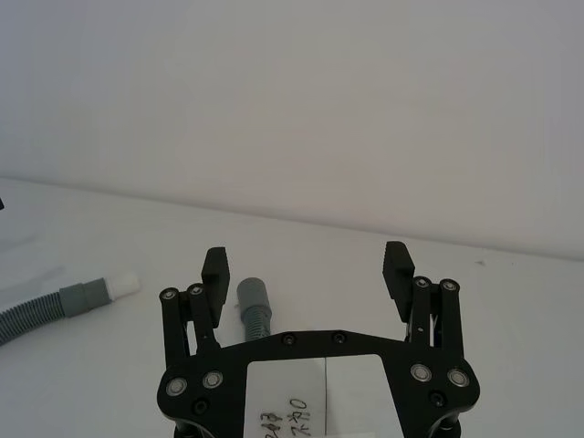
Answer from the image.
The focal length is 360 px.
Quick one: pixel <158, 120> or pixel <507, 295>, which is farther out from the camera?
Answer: pixel <158, 120>
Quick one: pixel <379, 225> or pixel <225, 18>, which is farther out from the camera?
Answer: pixel <379, 225>
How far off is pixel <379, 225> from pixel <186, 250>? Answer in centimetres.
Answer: 24.5
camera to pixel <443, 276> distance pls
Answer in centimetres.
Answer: 40.0
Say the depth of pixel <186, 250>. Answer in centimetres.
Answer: 42.3
